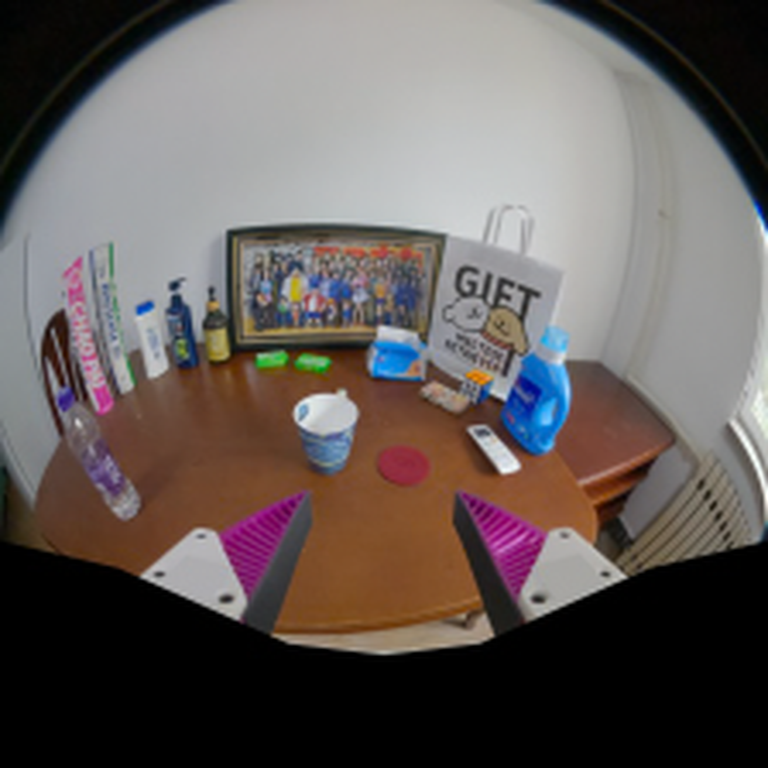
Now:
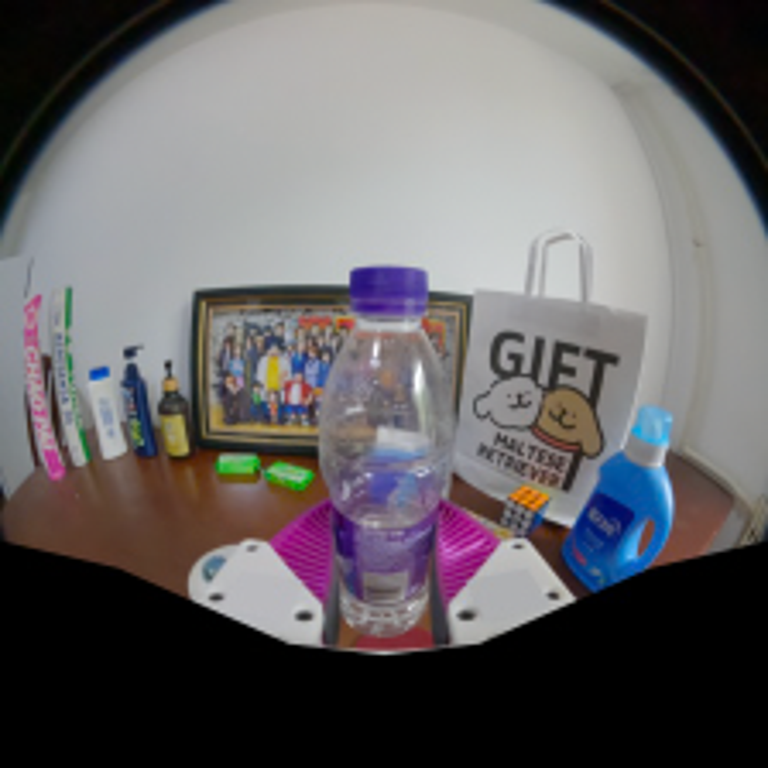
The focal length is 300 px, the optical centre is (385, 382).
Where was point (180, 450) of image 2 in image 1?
[222, 356]
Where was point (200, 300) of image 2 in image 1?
[232, 236]
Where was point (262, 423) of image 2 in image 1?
[286, 327]
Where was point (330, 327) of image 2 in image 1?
[339, 254]
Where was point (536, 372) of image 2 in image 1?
[486, 294]
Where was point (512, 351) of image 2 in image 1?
[470, 279]
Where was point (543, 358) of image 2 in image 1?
[491, 286]
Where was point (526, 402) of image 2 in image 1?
[478, 314]
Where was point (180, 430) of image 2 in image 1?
[221, 340]
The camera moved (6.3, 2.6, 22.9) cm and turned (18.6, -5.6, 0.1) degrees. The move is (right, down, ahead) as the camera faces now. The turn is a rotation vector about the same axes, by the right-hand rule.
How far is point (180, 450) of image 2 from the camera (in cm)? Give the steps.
In image 1: (222, 356)
Lens distortion: too large to triangulate
Depth ≈ 49.2 cm
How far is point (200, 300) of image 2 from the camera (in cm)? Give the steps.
In image 1: (232, 236)
Lens distortion: too large to triangulate
Depth ≈ 52.9 cm
